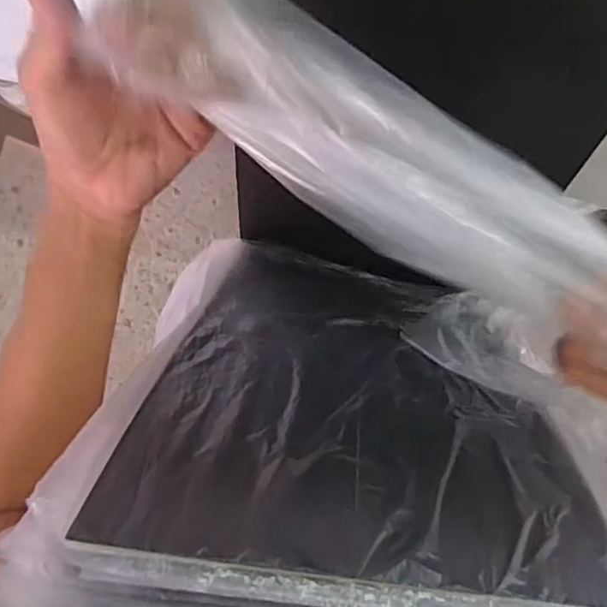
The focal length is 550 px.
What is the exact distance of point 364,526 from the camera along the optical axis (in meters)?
0.249

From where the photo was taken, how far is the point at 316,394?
0.339m

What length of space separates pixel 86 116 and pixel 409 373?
0.788 ft

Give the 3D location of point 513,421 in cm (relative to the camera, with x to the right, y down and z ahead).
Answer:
(13.6, 7.7, 33.9)

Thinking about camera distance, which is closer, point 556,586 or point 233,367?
point 556,586

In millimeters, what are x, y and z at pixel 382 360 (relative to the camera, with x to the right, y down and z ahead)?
(57, 42, 387)

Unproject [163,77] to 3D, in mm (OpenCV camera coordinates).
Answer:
(-58, -95, 254)

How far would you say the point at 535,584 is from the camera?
0.230m

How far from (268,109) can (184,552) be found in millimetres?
191

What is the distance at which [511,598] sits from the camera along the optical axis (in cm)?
22.4

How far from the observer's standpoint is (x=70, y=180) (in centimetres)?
31.1

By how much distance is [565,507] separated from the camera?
0.893ft

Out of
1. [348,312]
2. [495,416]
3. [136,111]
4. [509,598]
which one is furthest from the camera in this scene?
[348,312]

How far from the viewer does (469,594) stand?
22.5 centimetres

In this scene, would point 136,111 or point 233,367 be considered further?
point 233,367

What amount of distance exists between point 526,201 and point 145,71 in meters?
0.177

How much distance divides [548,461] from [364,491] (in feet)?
0.399

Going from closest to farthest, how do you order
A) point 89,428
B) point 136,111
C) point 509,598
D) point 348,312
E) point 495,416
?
point 509,598 → point 89,428 → point 136,111 → point 495,416 → point 348,312

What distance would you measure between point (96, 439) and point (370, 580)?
14.3cm

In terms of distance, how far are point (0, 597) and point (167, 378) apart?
0.441 feet

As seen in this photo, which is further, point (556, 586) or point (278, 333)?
point (278, 333)

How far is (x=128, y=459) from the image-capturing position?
0.269 m

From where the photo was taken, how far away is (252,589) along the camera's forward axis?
0.736 feet
